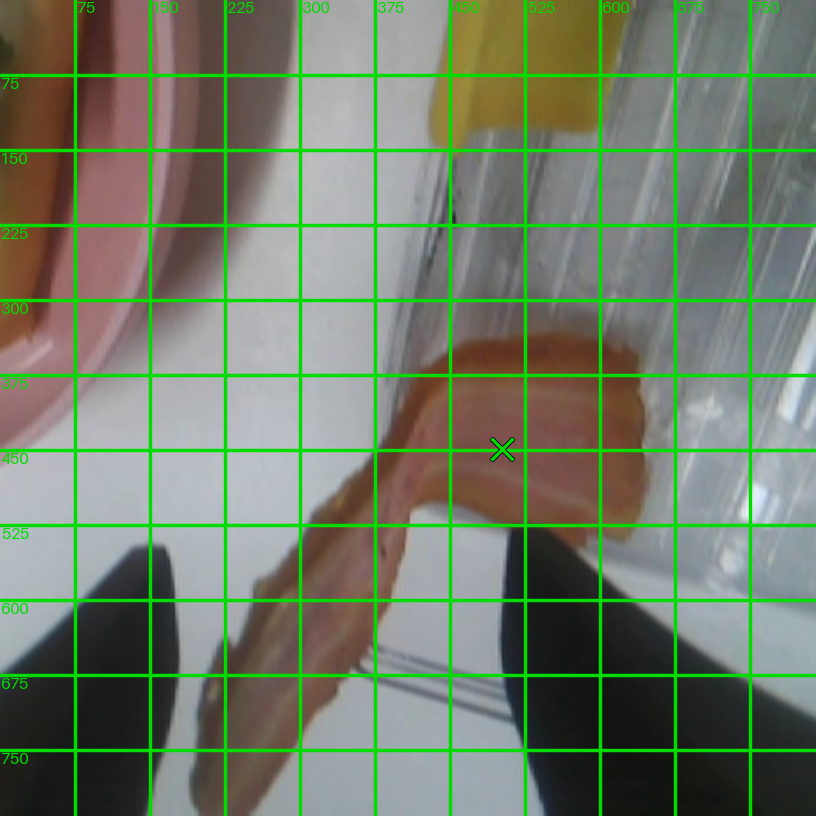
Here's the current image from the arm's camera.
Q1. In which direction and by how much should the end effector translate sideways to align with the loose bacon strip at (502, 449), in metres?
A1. Right 0.038m.

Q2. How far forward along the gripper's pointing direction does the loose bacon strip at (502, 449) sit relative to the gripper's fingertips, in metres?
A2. 0.058m.

